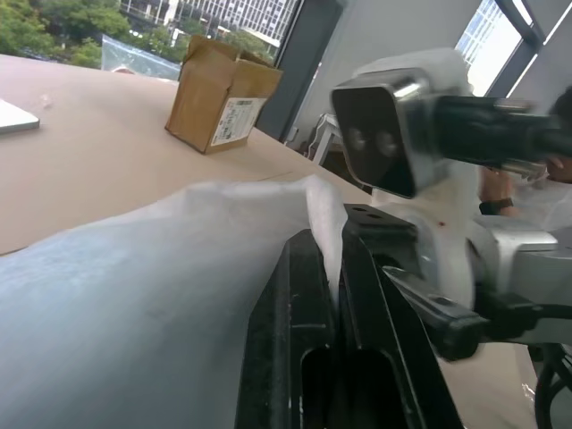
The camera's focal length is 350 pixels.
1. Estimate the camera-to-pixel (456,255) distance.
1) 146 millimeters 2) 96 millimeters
1
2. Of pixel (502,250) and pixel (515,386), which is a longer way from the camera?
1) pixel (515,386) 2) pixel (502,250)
1
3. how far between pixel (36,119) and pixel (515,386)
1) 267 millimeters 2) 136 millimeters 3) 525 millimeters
3
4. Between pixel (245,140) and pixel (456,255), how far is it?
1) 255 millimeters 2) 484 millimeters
2
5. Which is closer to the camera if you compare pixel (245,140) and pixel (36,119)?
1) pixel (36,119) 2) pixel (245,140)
1
